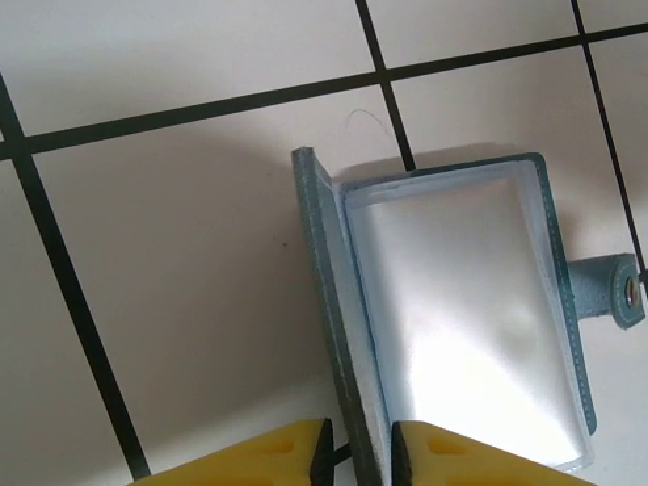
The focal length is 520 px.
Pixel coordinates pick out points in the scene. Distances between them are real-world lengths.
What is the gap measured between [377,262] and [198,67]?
2.72 inches

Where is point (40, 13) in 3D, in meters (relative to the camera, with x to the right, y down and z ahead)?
(-0.064, -0.052, 0.121)

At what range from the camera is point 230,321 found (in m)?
0.134

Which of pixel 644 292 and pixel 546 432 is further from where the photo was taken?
pixel 644 292

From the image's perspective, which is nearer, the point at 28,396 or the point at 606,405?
the point at 28,396

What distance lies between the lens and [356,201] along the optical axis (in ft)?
0.479

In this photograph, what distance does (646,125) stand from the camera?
21.5cm

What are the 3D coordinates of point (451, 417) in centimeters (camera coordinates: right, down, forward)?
(3.7, 5.0, 14.5)

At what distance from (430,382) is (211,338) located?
62 mm

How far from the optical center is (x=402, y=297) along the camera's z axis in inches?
5.74

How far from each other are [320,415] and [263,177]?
0.067 m

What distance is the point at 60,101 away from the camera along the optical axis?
0.399 ft

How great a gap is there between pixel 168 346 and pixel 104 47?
0.238ft

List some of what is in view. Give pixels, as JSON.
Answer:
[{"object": "teal cover", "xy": [322, 267]}]

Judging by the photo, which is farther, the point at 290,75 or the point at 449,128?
the point at 449,128

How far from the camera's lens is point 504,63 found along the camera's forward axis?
18.2 cm

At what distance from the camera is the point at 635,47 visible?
21.6 cm

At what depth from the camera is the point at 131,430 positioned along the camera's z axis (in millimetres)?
122
